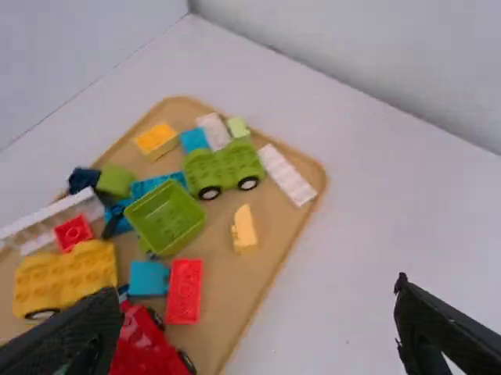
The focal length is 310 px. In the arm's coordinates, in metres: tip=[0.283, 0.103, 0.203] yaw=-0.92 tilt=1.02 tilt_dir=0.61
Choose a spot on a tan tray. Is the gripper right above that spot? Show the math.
Tan tray: pixel (223, 290)
Going straight down, the gripper lands at: (243, 357)
Gap right in the picture ~ -0.022 m
Gap up in the picture ~ 0.063 m
Picture right, in the arm's axes = (cos(yaw), sin(yaw)) = (cos(-0.92), sin(-0.92)) = (0.606, -0.796)
Picture up, in the arm's axes = (-sin(yaw), cos(yaw)) = (0.796, 0.606)
Move = gap right * picture right + gap up * picture up = -0.022 * (0.606, -0.796) + 0.063 * (0.796, 0.606) = (0.037, 0.056) m
Target = tip + move = (0.283, 0.103) + (0.037, 0.056) = (0.320, 0.159) m
Length of the move = sqrt(0.037**2 + 0.056**2) = 0.067 m
Lined up (within 0.02 m)? 0.067 >= 0.02, so no
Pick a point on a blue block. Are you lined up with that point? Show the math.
Blue block: pixel (149, 277)
Going straight down, the gripper lands at: (243, 357)
Gap right in the picture ~ -0.095 m
Gap up in the picture ~ 0.067 m
Picture right, in the arm's axes = (cos(yaw), sin(yaw)) = (cos(-0.92), sin(-0.92)) = (0.606, -0.796)
Picture up, in the arm's axes = (-sin(yaw), cos(yaw)) = (0.796, 0.606)
Move = gap right * picture right + gap up * picture up = -0.095 * (0.606, -0.796) + 0.067 * (0.796, 0.606) = (-0.004, 0.116) m
Target = tip + move = (0.283, 0.103) + (-0.004, 0.116) = (0.279, 0.219) m
Length of the move = sqrt((-0.004)**2 + 0.116**2) = 0.116 m
Lined up (within 0.02 m)? 0.116 >= 0.02, so no
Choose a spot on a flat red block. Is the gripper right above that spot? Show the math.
Flat red block: pixel (185, 291)
Going straight down, the gripper lands at: (243, 357)
Gap right in the picture ~ -0.060 m
Gap up in the picture ~ 0.058 m
Picture right, in the arm's axes = (cos(yaw), sin(yaw)) = (cos(-0.92), sin(-0.92)) = (0.606, -0.796)
Picture up, in the arm's axes = (-sin(yaw), cos(yaw)) = (0.796, 0.606)
Move = gap right * picture right + gap up * picture up = -0.060 * (0.606, -0.796) + 0.058 * (0.796, 0.606) = (0.010, 0.083) m
Target = tip + move = (0.283, 0.103) + (0.010, 0.083) = (0.293, 0.186) m
Length of the move = sqrt(0.010**2 + 0.083**2) = 0.084 m
Lined up (within 0.02 m)? 0.084 >= 0.02, so no
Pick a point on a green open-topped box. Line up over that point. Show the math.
Green open-topped box: pixel (166, 218)
Going straight down, the gripper lands at: (243, 357)
Gap right in the picture ~ -0.088 m
Gap up in the picture ~ 0.134 m
Picture right, in the arm's axes = (cos(yaw), sin(yaw)) = (cos(-0.92), sin(-0.92)) = (0.606, -0.796)
Picture up, in the arm's axes = (-sin(yaw), cos(yaw)) = (0.796, 0.606)
Move = gap right * picture right + gap up * picture up = -0.088 * (0.606, -0.796) + 0.134 * (0.796, 0.606) = (0.053, 0.151) m
Target = tip + move = (0.283, 0.103) + (0.053, 0.151) = (0.336, 0.254) m
Length of the move = sqrt(0.053**2 + 0.151**2) = 0.160 m
Lined up before the move (within 0.02 m)? 0.160 >= 0.02, so no
